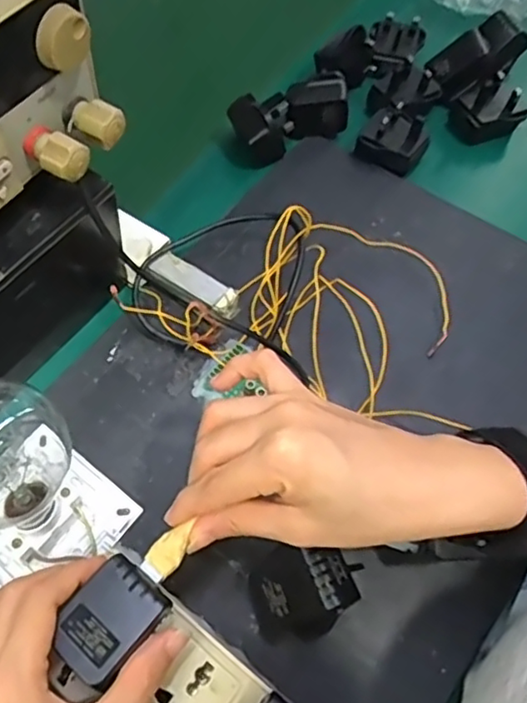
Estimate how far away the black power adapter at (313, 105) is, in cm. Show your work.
Edge pixels: (326, 73), (326, 138)
Physical span: about 5.3 cm
Apparent span = 138 - 73 = 65 px
Focal length: about 630 px
Depth = focal length * physical span / apparent span = 630 * 5.3 / 65 = 51.4 cm
